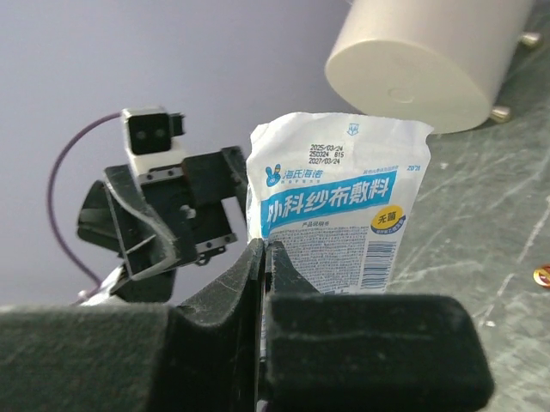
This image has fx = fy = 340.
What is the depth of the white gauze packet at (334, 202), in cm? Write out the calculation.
True size ≈ 7.7 cm
Edge pixels: (248, 193), (410, 211)
Size in the image = √((410 − 248)² + (211 − 193)²) = 163 px
Depth = focal length × true size ÷ size in the image = 340 × 7.7 ÷ 163 = 16.1 cm
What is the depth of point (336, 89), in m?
0.566
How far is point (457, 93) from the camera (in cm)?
43.6
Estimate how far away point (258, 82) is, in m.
0.767
